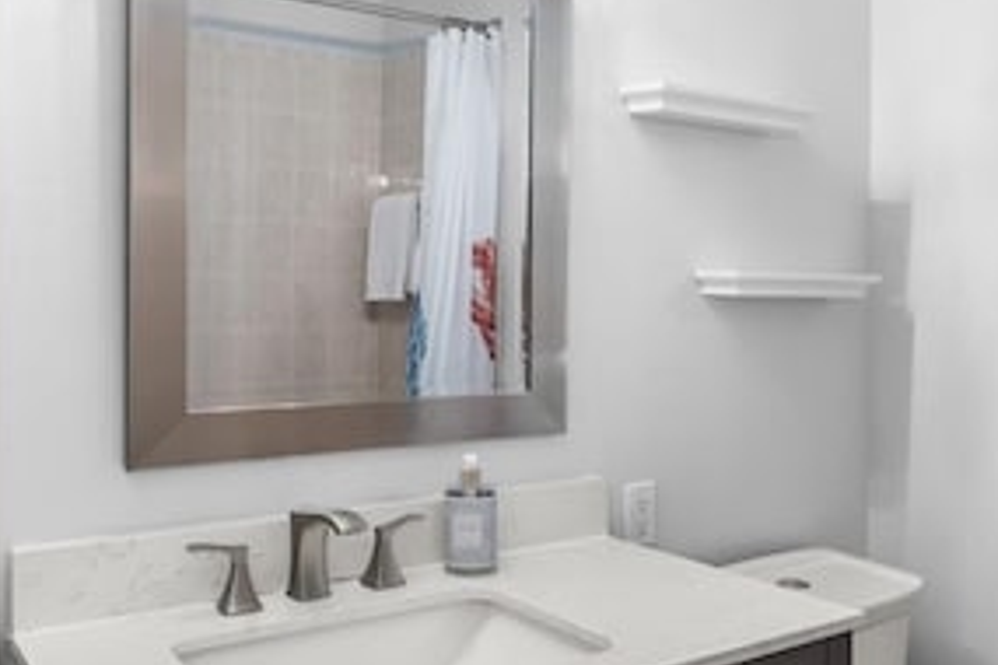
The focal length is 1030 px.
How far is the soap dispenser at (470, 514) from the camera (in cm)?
154.4
